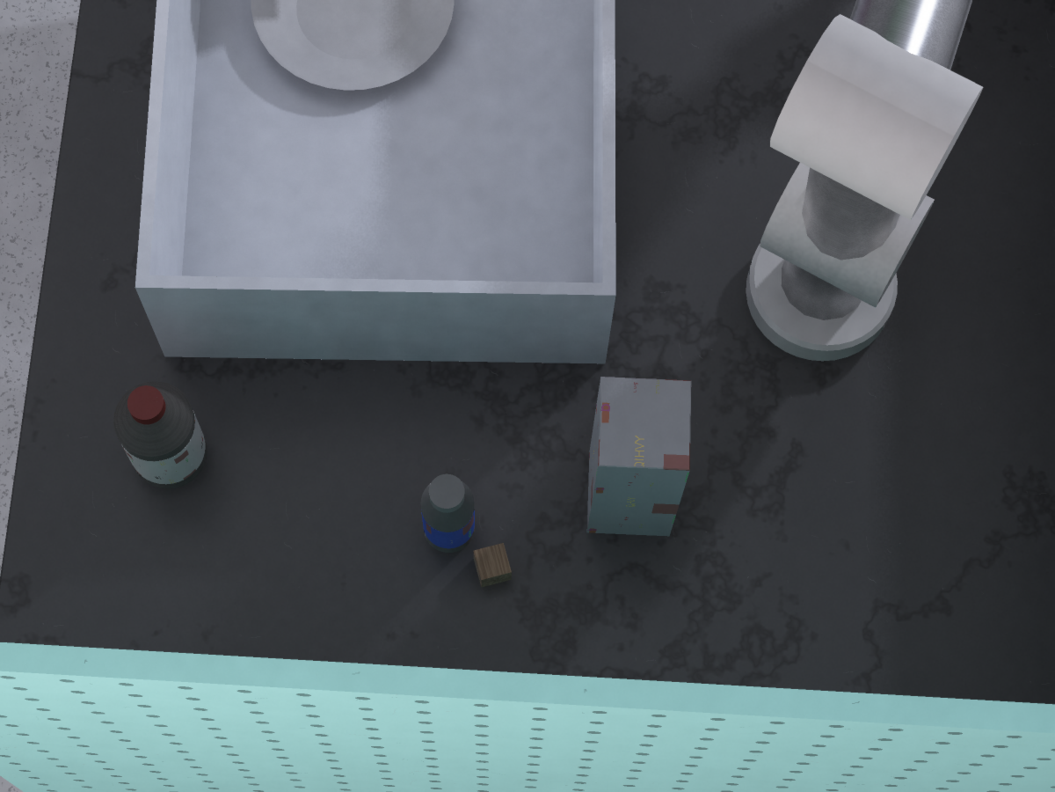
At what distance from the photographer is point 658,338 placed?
1939 mm

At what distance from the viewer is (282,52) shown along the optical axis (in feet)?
6.57

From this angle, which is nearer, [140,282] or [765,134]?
[140,282]

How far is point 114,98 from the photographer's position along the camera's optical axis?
200.8 centimetres

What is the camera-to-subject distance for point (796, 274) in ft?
6.11

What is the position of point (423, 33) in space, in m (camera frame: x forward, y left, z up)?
(2.018, 0.099, 0.345)

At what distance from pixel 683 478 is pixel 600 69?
0.40 m

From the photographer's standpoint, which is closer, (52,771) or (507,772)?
(507,772)

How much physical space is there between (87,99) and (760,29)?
64.5 centimetres

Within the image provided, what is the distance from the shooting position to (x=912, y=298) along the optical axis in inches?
77.01

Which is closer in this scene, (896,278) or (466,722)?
(466,722)

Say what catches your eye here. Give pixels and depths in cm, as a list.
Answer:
- box (638, 455): 168.9 cm
- block (492, 565): 184.0 cm

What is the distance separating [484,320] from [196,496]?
30.5 centimetres

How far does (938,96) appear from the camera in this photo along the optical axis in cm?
142.8

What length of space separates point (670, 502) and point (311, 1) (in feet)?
2.06

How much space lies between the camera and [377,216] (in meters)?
1.97

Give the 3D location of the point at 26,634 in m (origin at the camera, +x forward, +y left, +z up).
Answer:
(1.841, 0.434, -0.207)

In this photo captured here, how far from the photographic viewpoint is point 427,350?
1903mm
